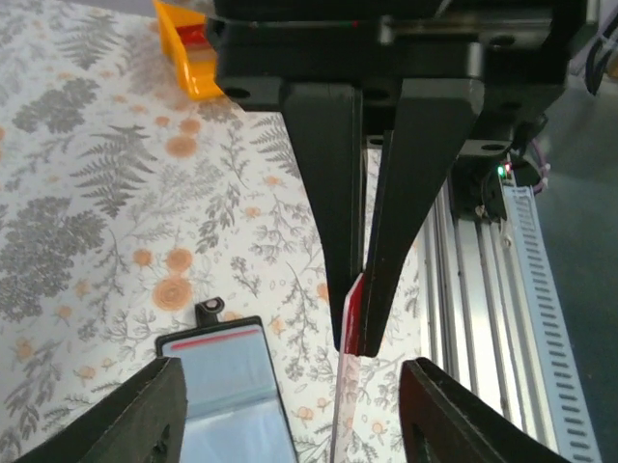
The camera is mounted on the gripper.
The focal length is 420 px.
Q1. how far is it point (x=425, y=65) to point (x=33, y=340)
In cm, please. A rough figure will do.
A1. About 42 cm apart.

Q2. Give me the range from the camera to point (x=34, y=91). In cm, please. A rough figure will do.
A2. Somewhere near 56 cm.

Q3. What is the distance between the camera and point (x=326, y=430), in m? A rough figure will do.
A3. That's 0.38 m.

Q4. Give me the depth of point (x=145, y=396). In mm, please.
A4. Roughly 71 mm from the viewpoint.

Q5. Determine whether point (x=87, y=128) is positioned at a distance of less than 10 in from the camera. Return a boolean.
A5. False

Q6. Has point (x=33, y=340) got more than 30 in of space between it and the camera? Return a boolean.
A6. False

